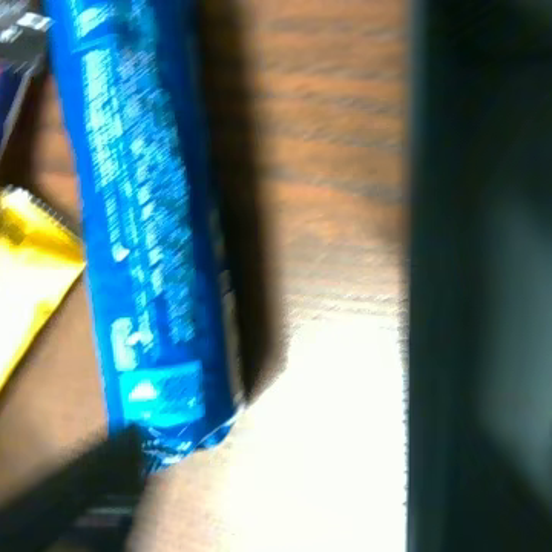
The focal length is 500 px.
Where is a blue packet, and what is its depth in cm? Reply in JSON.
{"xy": [123, 54], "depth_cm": 13.3}
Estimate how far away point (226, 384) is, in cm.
15.2
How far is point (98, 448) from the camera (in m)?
0.078
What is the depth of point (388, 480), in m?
0.167
